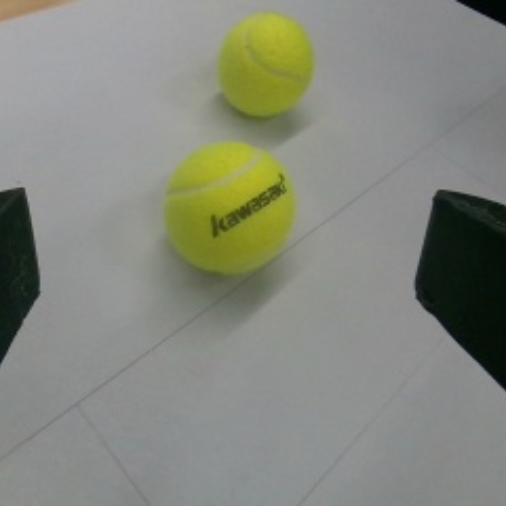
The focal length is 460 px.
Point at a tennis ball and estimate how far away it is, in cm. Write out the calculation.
Location: (230, 192)
Edge pixels: (229, 142), (229, 273)
Span in the image = 273 − 142 = 131 px
True span ≈ 6.3 cm
Depth = focal length × true span / span in the image = 460 × 6.3 / 131 = 22.1 cm
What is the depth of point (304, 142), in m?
0.325
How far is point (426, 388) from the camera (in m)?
0.226
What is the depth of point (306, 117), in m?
0.343
